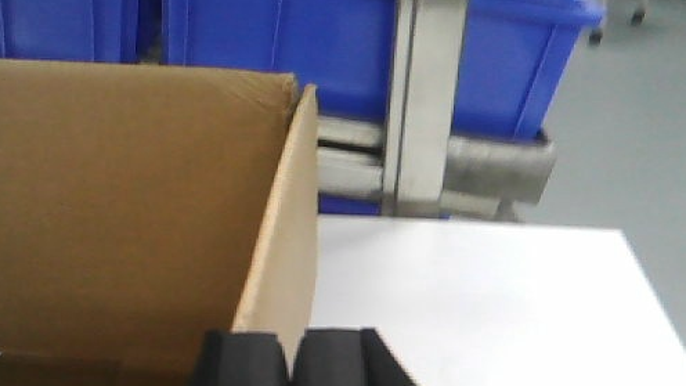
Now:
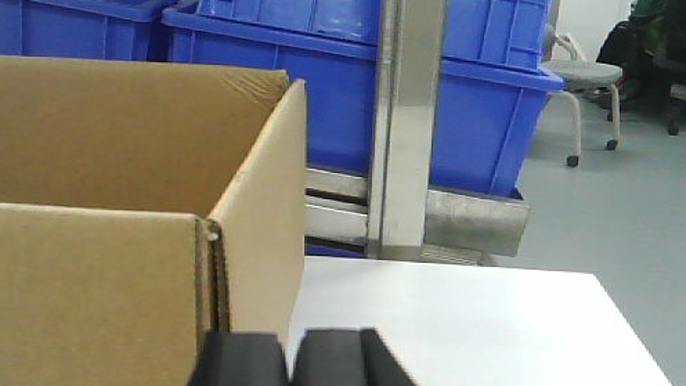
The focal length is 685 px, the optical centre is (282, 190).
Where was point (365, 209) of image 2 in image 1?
[381, 161]
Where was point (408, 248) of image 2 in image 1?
[425, 202]
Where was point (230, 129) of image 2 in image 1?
[233, 137]
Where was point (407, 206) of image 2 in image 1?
[425, 161]
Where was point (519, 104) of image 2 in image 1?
[552, 40]
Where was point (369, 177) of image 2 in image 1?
[386, 126]
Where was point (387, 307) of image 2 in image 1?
[402, 278]
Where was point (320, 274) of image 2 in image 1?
[331, 240]
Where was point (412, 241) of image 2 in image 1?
[430, 195]
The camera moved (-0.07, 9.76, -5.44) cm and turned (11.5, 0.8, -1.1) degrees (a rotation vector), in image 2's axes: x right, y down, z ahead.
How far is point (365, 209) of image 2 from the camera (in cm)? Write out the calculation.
Match in image 1: (381, 161)
Lens distortion: small
With the camera's turn undone = (381, 161) rotated by (-11.5, -0.8, 1.1) degrees = (372, 301)
Parallax in y = 301 - 209 = 92 px
Pixels from centre = 301 - 190 = 111 px
Depth = (focal length * move down - pixels from centre * move ahead) / parallax = (685 * 9.76 - 111 * (-5.44)) / 92 = (6685.6 - (-603.84)) / 92 = 7289.44 / 92 = 79.2 cm
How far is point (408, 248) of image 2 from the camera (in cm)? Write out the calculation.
Match in image 1: (425, 202)
Lens distortion: small
With the camera's turn undone = (425, 202) rotated by (-11.5, -0.8, 1.1) degrees = (417, 344)
Parallax in y = 344 - 248 = 96 px
Pixels from centre = 344 - 190 = 154 px
Depth = (focal length * move down - pixels from centre * move ahead) / parallax = (685 * 9.76 - 154 * (-5.44)) / 96 = (6685.6 - (-837.76)) / 96 = 7523.36 / 96 = 78.4 cm
